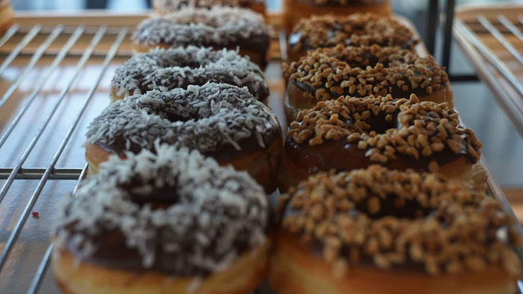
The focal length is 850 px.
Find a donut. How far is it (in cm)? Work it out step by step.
Pixel: (380, 139)
Opposite edges: (286, 139), (480, 143)
Size in pixels = √((480 - 286)² + (143 - 139)²) = 194 px
Physical size ≈ 8.8 cm
Depth = focal length × physical size / size in pixels = 850 × 8.8 / 194 = 38.6 cm
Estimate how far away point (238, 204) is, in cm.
31.5
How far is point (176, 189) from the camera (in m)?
0.334
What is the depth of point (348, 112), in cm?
40.7
